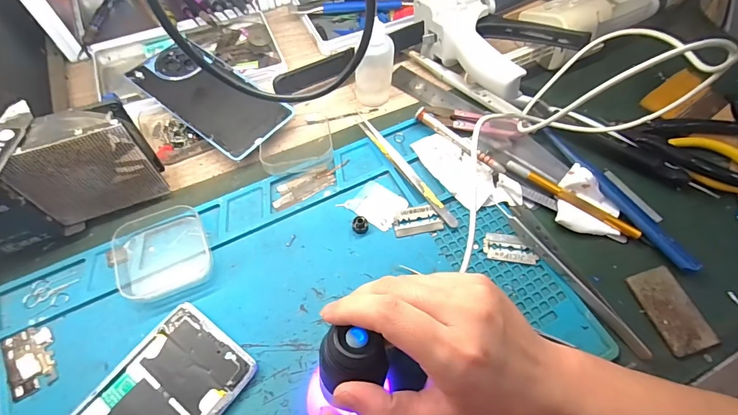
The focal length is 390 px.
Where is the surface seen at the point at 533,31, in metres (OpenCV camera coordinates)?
(0.153, -0.163, 0.357)

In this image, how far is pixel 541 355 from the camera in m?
0.223

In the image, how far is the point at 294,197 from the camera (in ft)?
1.058

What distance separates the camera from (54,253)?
30.2cm

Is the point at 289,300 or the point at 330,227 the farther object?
the point at 330,227

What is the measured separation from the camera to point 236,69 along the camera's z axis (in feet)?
1.245

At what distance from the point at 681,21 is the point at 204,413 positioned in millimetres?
614

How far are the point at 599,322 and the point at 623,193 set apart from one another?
0.122 meters

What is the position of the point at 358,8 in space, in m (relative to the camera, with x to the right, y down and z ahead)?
(-0.012, -0.231, 0.447)

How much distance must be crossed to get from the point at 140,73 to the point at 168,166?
0.352 ft

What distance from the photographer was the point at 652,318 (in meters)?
0.280

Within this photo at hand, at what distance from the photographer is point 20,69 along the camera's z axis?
1.125 ft

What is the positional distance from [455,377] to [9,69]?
0.433 meters

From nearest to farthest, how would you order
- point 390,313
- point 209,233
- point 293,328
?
point 390,313
point 293,328
point 209,233

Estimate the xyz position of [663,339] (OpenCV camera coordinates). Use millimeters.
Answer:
(209, 94, 273)

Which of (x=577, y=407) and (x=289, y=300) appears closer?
(x=577, y=407)

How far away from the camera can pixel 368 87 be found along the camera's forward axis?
367mm

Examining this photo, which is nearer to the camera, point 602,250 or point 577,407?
point 577,407

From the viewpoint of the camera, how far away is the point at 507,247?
1.001ft

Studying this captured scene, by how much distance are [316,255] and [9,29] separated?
13.19 inches

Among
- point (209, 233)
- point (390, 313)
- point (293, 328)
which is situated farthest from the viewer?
point (209, 233)

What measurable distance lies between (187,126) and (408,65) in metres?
0.225

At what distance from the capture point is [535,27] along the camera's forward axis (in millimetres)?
353
